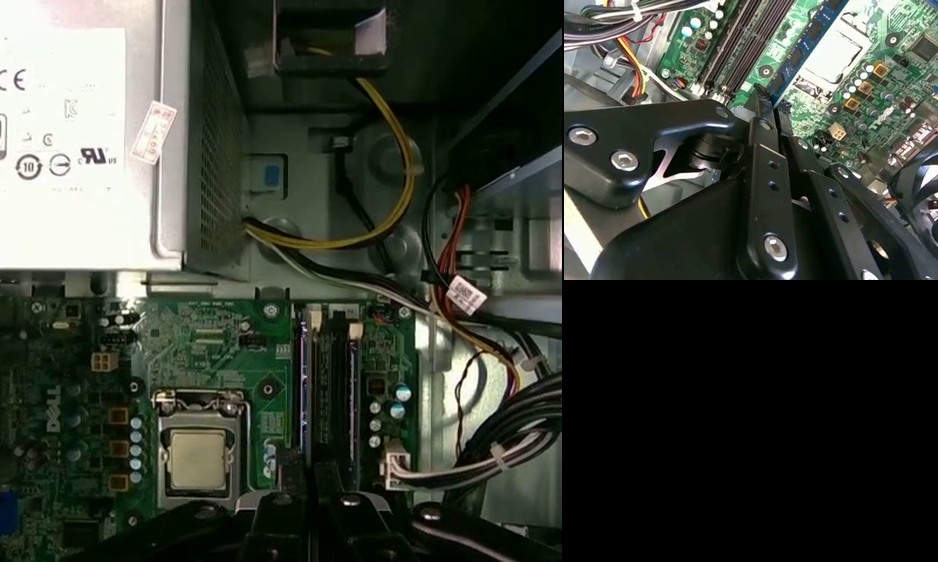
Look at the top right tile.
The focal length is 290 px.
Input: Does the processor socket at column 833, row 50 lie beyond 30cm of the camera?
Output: no
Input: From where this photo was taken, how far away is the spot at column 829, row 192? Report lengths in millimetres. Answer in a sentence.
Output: The range from the camera to the spot at column 829, row 192 is 94mm.
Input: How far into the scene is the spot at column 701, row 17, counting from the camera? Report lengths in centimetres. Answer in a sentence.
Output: From where the picture was taken, the spot at column 701, row 17 is about 21.3cm away.
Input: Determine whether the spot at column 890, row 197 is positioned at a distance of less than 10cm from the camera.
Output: no
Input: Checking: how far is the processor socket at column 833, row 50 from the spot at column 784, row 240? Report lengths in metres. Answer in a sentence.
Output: As the crow flies, the processor socket at column 833, row 50 to the spot at column 784, row 240 is 0.196m.
